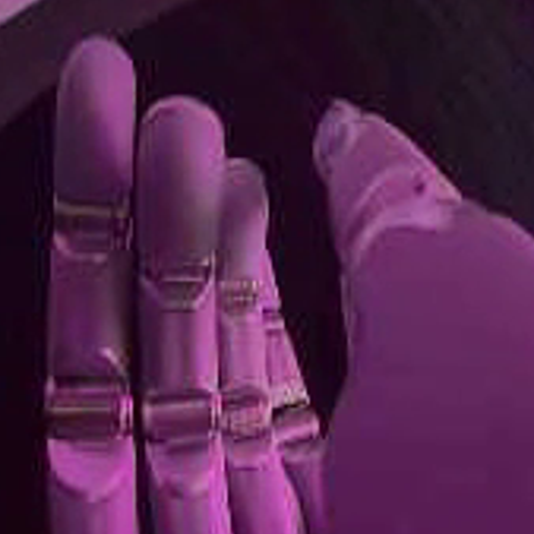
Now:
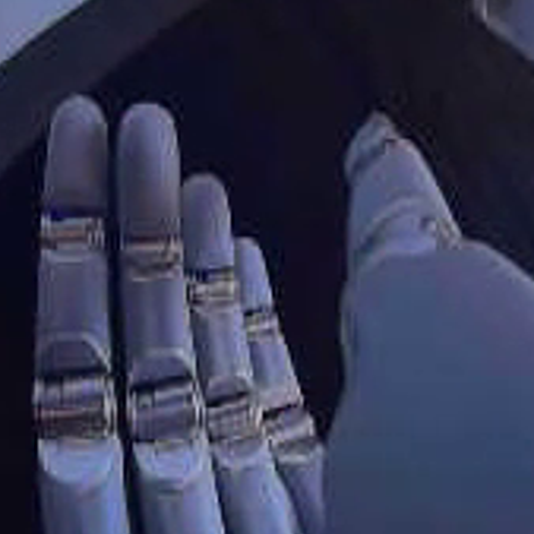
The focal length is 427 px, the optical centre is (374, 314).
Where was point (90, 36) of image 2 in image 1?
[69, 23]
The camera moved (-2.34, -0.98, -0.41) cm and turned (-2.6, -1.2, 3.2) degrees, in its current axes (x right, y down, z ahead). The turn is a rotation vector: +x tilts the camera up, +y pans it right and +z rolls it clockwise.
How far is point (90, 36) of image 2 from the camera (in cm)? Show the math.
Same point in image 1: (69, 23)
Lens distortion: too large to triangulate
Depth ≈ 21.8 cm
